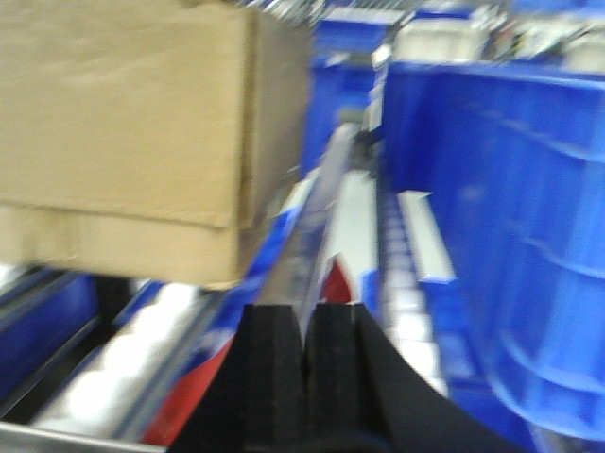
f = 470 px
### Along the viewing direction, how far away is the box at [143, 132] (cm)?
31.5 centimeters

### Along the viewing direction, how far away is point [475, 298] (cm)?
33.6 centimeters

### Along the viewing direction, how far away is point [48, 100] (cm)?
31.6 centimeters

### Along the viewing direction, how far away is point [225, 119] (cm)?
30.6 centimeters

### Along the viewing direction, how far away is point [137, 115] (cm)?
31.1 centimeters

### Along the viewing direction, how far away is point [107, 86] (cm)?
30.8 centimeters

